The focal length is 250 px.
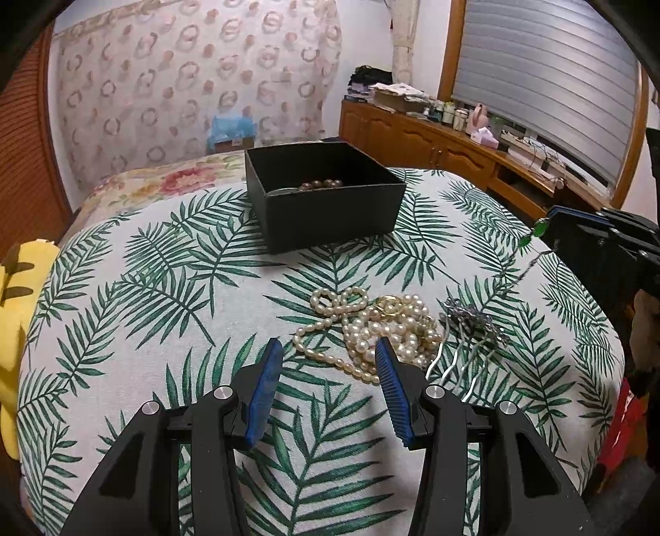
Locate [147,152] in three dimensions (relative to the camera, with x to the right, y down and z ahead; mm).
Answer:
(-1390, -976, 1379)

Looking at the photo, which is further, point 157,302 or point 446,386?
point 157,302

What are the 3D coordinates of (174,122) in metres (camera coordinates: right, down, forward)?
(-1.158, -1.178, 1.353)

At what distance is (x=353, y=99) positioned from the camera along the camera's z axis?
178.7 centimetres

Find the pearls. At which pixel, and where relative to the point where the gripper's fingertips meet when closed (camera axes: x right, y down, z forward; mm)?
[371, 330], offset (26, -5, 20)

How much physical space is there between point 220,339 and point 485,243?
29.6 centimetres

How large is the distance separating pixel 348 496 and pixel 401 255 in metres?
0.196

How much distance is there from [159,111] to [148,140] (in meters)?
0.237

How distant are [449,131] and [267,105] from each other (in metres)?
1.371

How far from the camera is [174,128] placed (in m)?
1.386

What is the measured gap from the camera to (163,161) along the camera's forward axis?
1506mm

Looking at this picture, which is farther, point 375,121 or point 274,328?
point 375,121

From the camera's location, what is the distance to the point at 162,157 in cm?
147.8

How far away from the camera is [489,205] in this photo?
35.2 cm

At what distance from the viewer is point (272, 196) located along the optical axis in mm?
169

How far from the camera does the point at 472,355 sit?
15.9cm

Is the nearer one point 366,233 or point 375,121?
point 366,233

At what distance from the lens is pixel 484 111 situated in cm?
110.1
